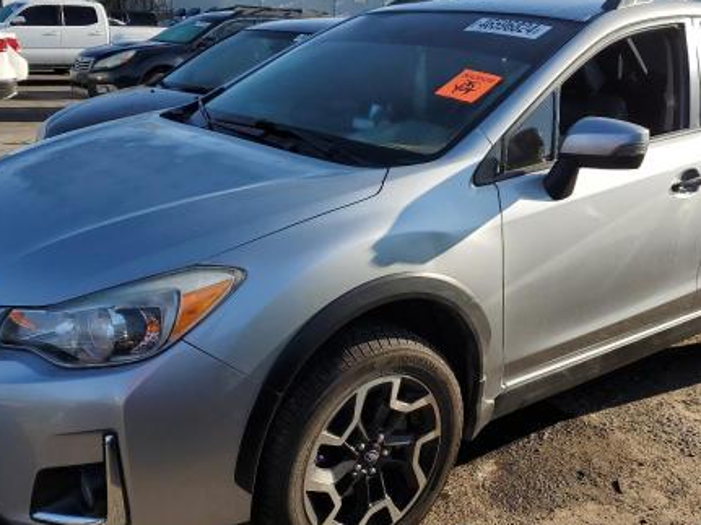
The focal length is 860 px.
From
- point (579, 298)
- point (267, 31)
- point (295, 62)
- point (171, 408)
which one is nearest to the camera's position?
point (171, 408)

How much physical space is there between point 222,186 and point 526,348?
3.80 feet

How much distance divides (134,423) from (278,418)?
0.39 m

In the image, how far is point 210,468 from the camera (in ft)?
7.25

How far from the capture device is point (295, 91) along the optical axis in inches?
136

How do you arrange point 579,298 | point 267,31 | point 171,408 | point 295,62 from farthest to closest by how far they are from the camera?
point 267,31 > point 295,62 > point 579,298 > point 171,408

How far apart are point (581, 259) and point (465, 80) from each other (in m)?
0.76

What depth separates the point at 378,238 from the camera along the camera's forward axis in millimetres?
2450

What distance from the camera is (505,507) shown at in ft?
9.88

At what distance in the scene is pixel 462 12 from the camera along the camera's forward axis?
3.53m

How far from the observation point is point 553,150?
118 inches

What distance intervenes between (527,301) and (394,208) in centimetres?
62

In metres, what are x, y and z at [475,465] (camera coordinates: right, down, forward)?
(0.48, 0.79, 3.29)

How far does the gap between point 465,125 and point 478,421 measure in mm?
993

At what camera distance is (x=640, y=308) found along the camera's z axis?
3307 mm

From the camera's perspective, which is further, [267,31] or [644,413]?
[267,31]

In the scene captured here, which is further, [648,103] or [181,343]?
[648,103]

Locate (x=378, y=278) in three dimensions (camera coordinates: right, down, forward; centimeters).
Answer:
(8, 5, 241)

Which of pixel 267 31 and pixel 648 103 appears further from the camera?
pixel 267 31

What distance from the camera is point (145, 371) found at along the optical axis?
2.09 m

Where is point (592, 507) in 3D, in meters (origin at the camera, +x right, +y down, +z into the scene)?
(0.87, 0.88, 3.04)

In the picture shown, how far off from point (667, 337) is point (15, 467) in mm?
2561

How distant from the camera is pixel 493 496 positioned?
3.08 m
